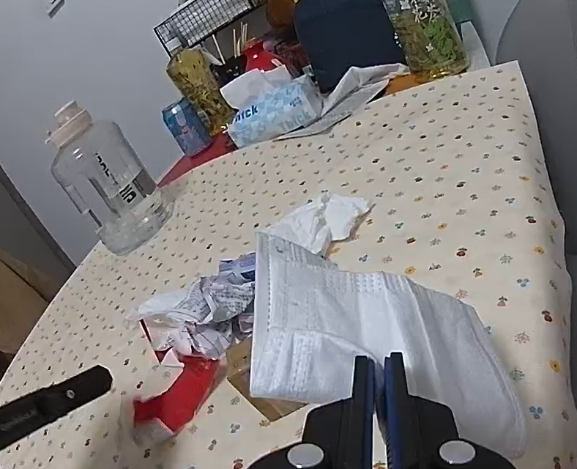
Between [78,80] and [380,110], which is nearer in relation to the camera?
[380,110]

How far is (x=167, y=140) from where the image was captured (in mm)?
1340

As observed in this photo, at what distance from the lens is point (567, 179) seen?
21.11 inches

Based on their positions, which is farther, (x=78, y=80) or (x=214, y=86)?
(x=78, y=80)

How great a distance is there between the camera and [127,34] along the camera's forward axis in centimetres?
116.3

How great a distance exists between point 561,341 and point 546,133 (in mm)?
428

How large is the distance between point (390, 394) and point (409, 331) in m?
0.04

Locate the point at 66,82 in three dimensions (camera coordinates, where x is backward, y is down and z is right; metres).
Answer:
(-1.332, -0.505, -0.767)

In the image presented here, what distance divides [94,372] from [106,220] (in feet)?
1.27

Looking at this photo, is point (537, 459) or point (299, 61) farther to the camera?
point (299, 61)

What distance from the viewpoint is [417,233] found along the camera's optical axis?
0.32 metres

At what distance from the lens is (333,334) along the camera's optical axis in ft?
0.45

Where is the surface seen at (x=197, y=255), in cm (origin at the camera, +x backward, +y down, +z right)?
(-49.3, 2.2, -10.2)

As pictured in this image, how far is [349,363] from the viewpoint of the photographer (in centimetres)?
13.0

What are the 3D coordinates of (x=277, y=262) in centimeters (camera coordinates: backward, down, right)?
(-16.0, 1.0, -0.4)

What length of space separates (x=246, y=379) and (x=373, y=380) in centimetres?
13.9

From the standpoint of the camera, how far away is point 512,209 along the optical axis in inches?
11.47

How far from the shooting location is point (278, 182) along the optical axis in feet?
1.76

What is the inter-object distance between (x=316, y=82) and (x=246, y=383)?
597 mm

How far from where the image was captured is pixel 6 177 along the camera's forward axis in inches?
68.55

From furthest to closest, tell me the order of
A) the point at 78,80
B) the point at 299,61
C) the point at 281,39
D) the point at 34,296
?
the point at 78,80
the point at 281,39
the point at 299,61
the point at 34,296

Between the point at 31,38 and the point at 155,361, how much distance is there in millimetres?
1430

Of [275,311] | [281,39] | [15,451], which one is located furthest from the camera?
[281,39]
